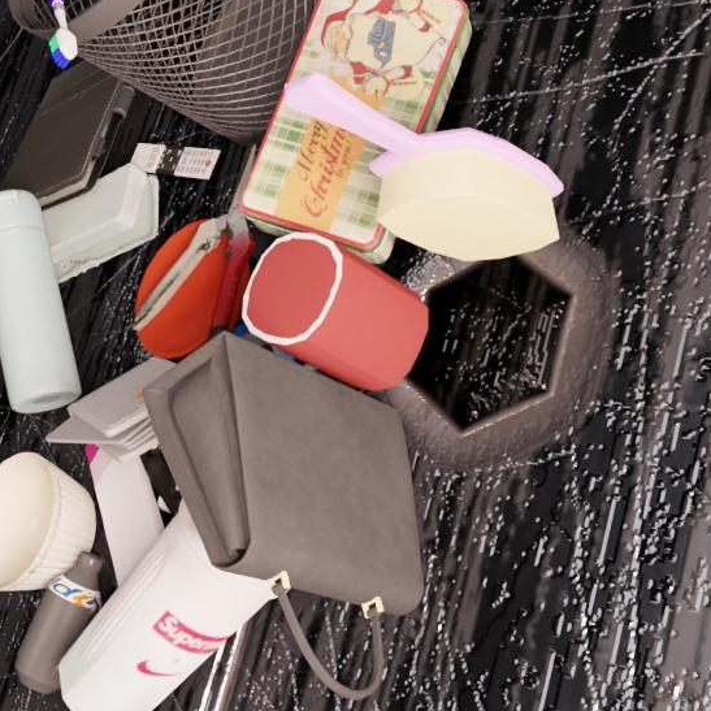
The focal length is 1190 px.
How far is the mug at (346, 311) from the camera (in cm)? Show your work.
Edge pixels: (254, 269), (418, 357)
Actual size ≈ 12.9 cm
Size in the image = √((418 - 254)² + (357 - 269)²) = 186 px
Depth = focal length × actual size / size in the image = 1190 × 12.9 / 186 = 82.5 cm
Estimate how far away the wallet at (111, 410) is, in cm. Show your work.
Edge pixels: (63, 422), (158, 445)
Actual size ≈ 7.6 cm
Size in the image = √((158 - 63)² + (445 - 422)²) = 98 px
Depth = focal length × actual size / size in the image = 1190 × 7.6 / 98 = 92.3 cm
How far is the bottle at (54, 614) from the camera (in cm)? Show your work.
Edge pixels: (92, 552), (28, 688)
Actual size ≈ 11.8 cm
Size in the image = √((92 - 28)² + (688 - 552)²) = 150 px
Depth = focal length × actual size / size in the image = 1190 × 11.8 / 150 = 93.6 cm
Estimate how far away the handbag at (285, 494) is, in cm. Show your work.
Edge pixels: (183, 360), (415, 606)
Actual size ≈ 20.2 cm
Size in the image = √((415 - 183)² + (606 - 360)²) = 338 px
Depth = focal length × actual size / size in the image = 1190 × 20.2 / 338 = 71.1 cm
